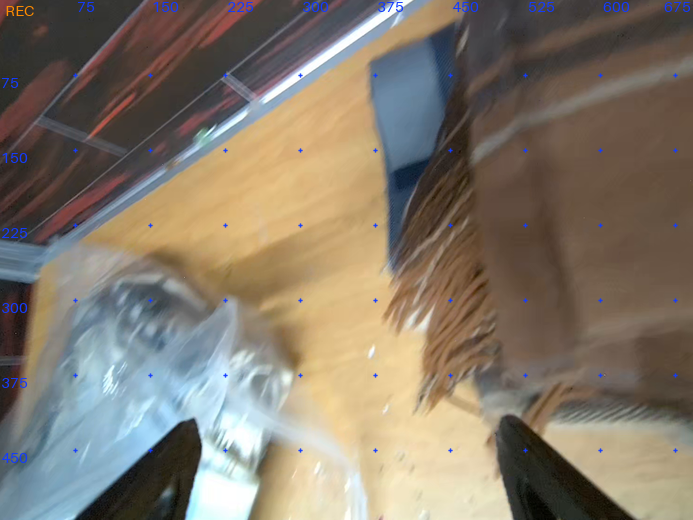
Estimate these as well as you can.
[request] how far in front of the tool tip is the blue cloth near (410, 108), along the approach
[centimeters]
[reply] 23.2 centimeters
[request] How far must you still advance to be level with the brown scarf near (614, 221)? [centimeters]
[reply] 7.6 centimeters
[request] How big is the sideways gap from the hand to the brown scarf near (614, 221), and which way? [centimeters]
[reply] 12.8 centimeters to the right
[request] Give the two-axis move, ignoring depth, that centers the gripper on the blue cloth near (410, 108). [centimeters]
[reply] 6.1 centimeters to the right, 7.3 centimeters up
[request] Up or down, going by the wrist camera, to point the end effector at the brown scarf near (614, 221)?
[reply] up
